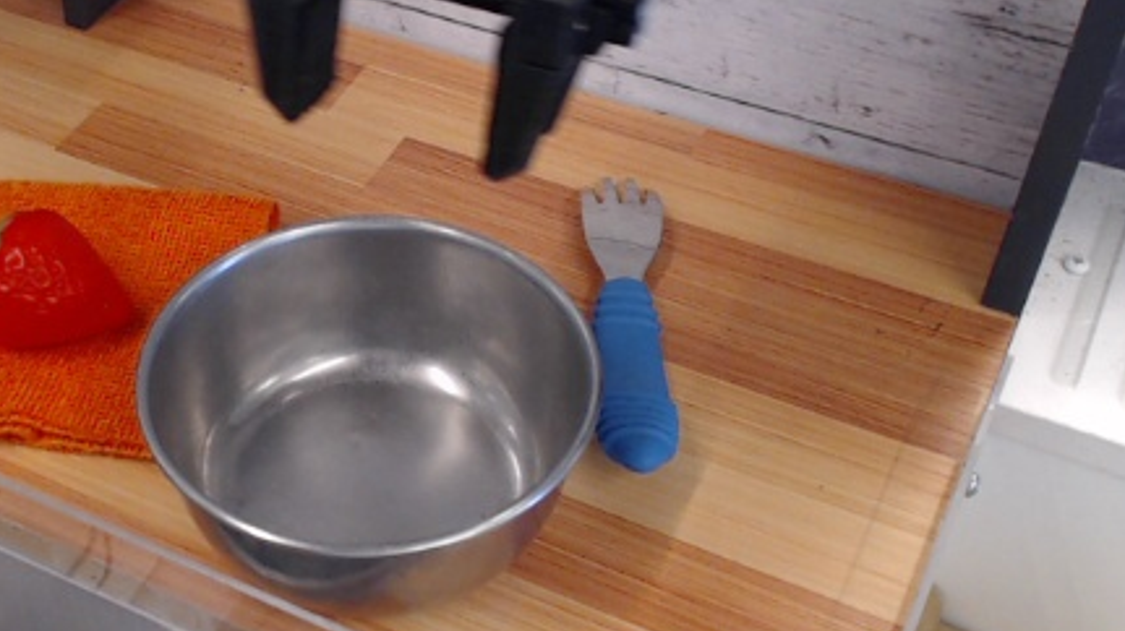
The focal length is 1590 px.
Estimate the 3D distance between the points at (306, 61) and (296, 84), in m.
0.007
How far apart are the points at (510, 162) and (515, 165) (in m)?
0.001
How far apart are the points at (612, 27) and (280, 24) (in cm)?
7.7
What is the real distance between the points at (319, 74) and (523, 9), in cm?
6.8
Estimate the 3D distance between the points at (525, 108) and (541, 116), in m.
0.004
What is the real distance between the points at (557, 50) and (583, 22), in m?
0.009
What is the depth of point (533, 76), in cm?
34.9
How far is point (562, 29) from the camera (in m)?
0.340
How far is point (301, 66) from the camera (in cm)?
37.8
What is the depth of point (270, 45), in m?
0.375
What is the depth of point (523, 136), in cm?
36.0
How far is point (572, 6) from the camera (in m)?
0.336
